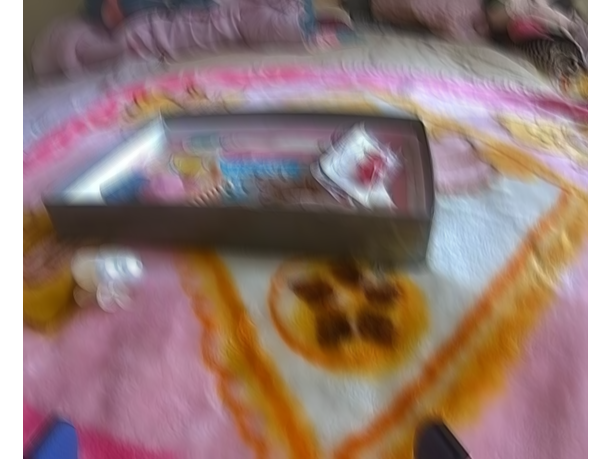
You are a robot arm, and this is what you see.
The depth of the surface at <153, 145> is 18 in.
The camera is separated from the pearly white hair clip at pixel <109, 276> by 9 in.
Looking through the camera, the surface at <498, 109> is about 25 in away.
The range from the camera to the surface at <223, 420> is 7 in.
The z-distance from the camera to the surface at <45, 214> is 14 in.
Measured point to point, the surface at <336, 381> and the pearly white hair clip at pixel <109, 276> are 6 in apart.
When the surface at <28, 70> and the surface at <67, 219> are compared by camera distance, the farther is the surface at <28, 70>.
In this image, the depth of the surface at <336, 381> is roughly 8 in.
